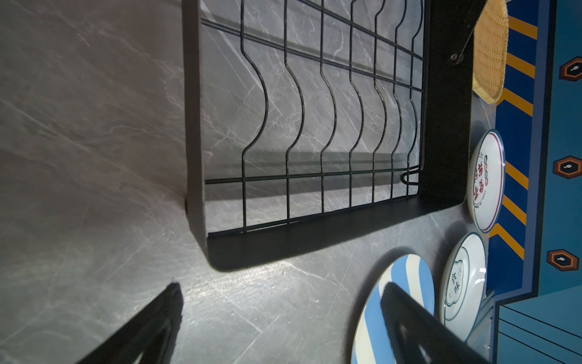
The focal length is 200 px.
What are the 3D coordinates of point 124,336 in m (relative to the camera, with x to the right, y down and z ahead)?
(-0.050, 0.046, 0.063)

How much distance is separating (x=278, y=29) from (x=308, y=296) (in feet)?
0.767

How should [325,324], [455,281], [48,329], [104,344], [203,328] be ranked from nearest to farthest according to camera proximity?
[104,344] < [48,329] < [203,328] < [325,324] < [455,281]

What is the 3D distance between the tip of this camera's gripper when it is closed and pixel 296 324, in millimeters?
137

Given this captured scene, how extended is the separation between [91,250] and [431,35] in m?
0.379

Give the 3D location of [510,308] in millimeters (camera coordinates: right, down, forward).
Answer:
(594, 318, 536)

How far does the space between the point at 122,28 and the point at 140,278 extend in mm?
145

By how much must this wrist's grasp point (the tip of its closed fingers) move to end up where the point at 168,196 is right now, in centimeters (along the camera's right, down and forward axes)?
(-7.9, -3.9, 4.3)

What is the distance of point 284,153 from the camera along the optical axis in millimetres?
179

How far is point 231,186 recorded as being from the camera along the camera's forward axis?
15.9 centimetres

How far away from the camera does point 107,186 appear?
0.121m

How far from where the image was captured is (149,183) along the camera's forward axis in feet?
0.432

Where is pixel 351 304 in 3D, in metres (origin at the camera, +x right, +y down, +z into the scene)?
(0.081, 0.142, 0.246)

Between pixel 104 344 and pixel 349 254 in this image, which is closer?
pixel 104 344

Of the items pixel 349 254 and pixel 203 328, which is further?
pixel 349 254

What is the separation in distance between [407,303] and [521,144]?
69.5 centimetres

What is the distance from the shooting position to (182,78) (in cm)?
13.8

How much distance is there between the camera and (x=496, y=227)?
551 millimetres

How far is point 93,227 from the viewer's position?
11.9 centimetres

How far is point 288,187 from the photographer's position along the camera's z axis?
18.4 centimetres

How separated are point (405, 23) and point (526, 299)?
0.698 meters

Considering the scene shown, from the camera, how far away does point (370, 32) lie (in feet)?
0.738

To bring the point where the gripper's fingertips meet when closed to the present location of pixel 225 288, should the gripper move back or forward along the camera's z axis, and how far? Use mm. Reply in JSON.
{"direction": "forward", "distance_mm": 67}

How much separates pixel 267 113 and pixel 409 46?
0.237 metres

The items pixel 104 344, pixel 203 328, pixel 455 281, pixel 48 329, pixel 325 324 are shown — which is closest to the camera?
pixel 104 344

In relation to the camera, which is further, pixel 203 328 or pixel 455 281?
pixel 455 281

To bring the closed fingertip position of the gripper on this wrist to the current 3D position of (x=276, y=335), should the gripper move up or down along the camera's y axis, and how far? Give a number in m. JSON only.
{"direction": "down", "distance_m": 0.087}
